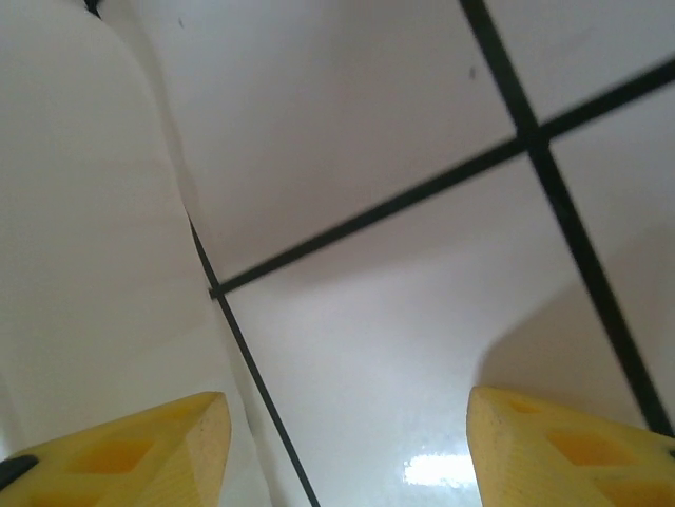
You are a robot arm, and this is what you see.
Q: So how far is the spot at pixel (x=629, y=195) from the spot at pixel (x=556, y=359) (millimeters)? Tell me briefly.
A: Around 35 millimeters, point to point.
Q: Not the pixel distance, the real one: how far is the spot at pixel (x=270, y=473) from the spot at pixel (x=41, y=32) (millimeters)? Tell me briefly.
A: My estimate is 146 millimeters.
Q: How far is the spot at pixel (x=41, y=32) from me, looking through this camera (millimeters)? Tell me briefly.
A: 101 millimeters from the camera.
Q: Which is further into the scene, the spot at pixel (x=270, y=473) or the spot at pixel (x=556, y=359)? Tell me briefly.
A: The spot at pixel (x=270, y=473) is further.
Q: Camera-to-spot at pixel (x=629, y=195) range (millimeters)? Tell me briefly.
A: It's about 72 millimeters away.
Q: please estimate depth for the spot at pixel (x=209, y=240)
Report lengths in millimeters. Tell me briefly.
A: 130 millimeters, roughly.
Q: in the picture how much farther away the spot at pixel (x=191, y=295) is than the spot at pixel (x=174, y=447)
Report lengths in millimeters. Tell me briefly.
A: 56 millimeters behind.
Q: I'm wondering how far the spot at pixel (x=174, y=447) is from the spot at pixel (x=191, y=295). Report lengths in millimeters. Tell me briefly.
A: ~62 millimeters
